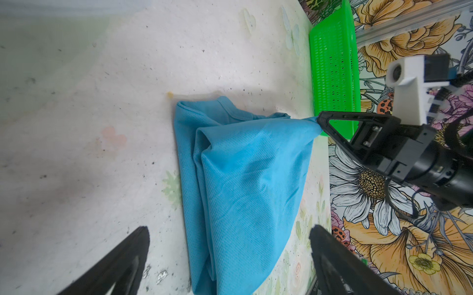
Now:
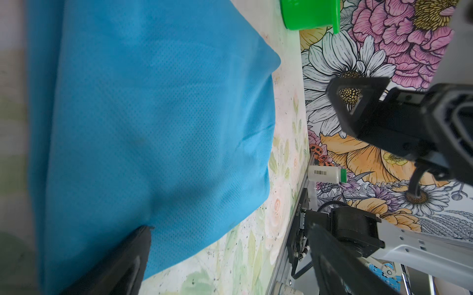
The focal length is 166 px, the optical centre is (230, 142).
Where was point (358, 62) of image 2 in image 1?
hidden
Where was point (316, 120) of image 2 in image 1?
[340, 204]
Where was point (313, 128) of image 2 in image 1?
[337, 210]
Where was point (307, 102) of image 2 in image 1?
[331, 185]
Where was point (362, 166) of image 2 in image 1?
[386, 263]
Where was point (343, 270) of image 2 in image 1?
on the gripper
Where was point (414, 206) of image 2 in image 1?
out of view
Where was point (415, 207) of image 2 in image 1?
out of view
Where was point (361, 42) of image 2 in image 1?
hidden
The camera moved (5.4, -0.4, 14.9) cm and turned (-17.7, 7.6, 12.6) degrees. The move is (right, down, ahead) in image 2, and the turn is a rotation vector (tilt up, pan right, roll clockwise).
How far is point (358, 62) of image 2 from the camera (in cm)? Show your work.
In image 1: hidden, so can't triangulate
Depth ~ 50.3 cm
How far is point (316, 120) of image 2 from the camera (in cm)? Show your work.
In image 1: (340, 204)
Lens distortion: small
Corrected for the turn = (340, 204) rotated by (17.7, -7.6, -12.6) degrees = (311, 128)
Disparity in y = 128 - 120 = 8 px, too small to triangulate
Depth ~ 62.1 cm
